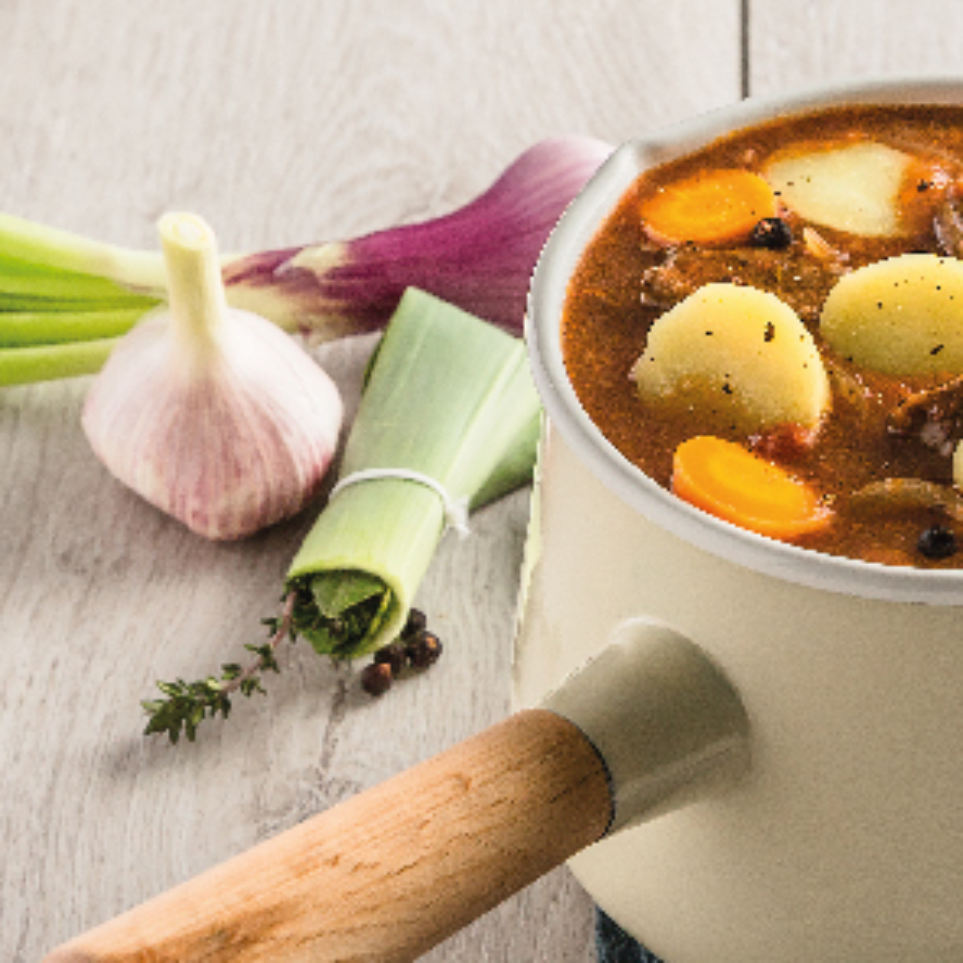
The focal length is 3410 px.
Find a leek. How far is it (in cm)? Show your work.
Pixel: (388, 522)
Edge pixels: (177, 740), (505, 333)
Apparent size = √((505 − 177)² + (740 − 333)²) = 523 px
Real size ≈ 12.0 cm
Depth = focal length × real size ÷ apparent size = 3410 × 12.0 ÷ 523 = 78.2 cm
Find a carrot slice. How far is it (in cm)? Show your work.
Pixel: (746, 489)
Edge pixels: (678, 457), (827, 522)
Apparent size = √((827 − 678)² + (522 − 457)²) = 163 px
Real size ≈ 2.9 cm
Depth = focal length × real size ÷ apparent size = 3410 × 2.9 ÷ 163 = 60.7 cm
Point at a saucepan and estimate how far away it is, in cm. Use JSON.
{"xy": [818, 743], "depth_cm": 58.7}
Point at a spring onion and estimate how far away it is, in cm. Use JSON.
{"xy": [281, 287], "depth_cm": 82.9}
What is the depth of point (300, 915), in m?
0.548
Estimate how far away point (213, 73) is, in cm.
91.9
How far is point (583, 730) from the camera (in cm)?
58.2
